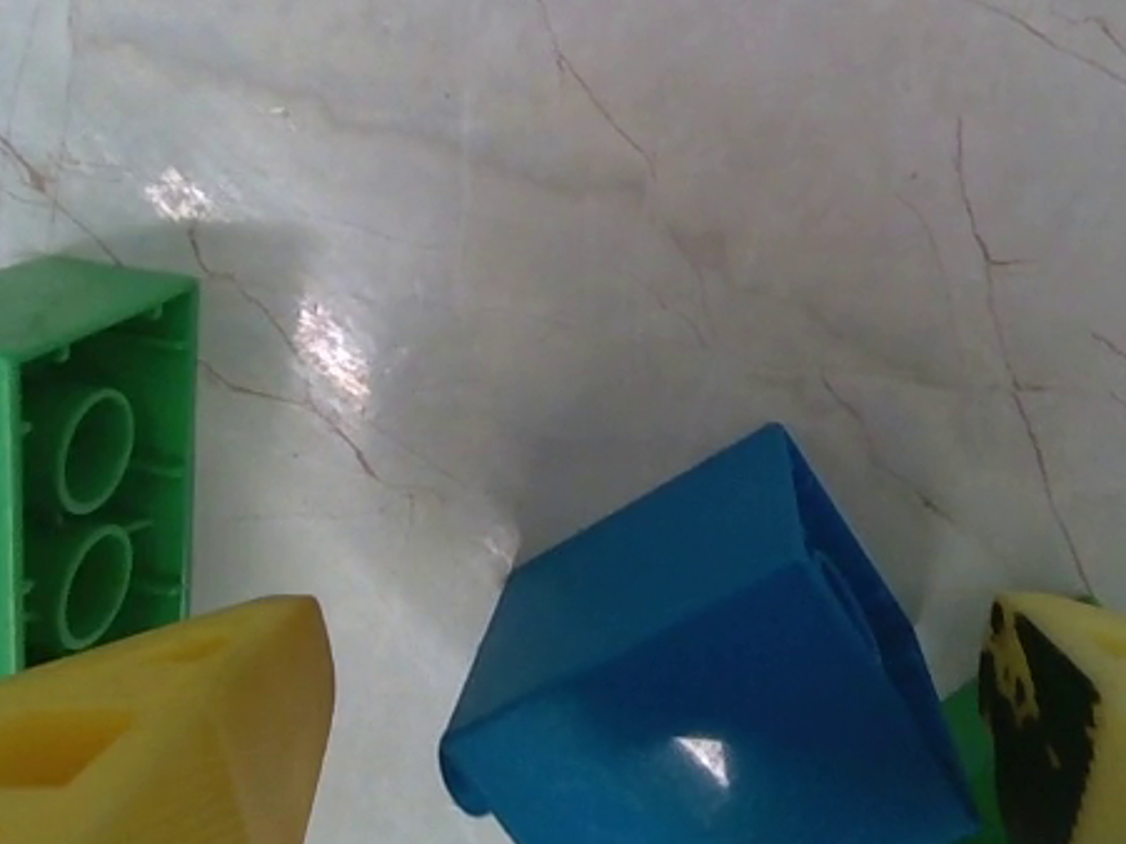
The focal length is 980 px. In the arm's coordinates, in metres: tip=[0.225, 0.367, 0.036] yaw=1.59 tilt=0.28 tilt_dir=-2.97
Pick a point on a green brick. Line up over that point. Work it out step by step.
Green brick: at (18, 513)
Going straight down, the gripper lands at: (655, 648)
Offset right in the image ≈ -0.058 m
Offset up in the image ≈ 0.015 m
Image right, in the arm's axes = (cos(yaw), sin(yaw)) = (cos(1.59), sin(1.59)) = (-0.019, 1.000)
Image up, in the arm's axes = (-sin(yaw), cos(yaw)) = (-1.000, -0.019)
Move = offset right × image right + offset up × image up = -0.058 × (-0.019, 1.000) + 0.015 × (-1.000, -0.019) = (-0.014, -0.058) m
New position = tip + move = (0.225, 0.367) + (-0.014, -0.058) = (0.211, 0.309) m
Distance to move = √((-0.014)² + (-0.058)²) = 0.060 m
Lined up already (within 0.02 m)? 0.060 ≥ 0.02, so no
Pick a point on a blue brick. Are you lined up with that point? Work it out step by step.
Blue brick: at (715, 677)
Going straight down, the gripper lands at: (655, 648)
Offset right in the image ≈ 0.006 m
Offset up in the image ≈ 0.001 m
Image right, in the arm's axes = (cos(yaw), sin(yaw)) = (cos(1.59), sin(1.59)) = (-0.019, 1.000)
Image up, in the arm's axes = (-sin(yaw), cos(yaw)) = (-1.000, -0.019)
Move = offset right × image right + offset up × image up = 0.006 × (-0.019, 1.000) + 0.001 × (-1.000, -0.019) = (-0.001, 0.006) m
New position = tip + move = (0.225, 0.367) + (-0.001, 0.006) = (0.224, 0.373) m
Distance to move = √((-0.001)² + 0.006²) = 0.006 m
Lined up (within 0.02 m)? 0.006 < 0.02, so yes
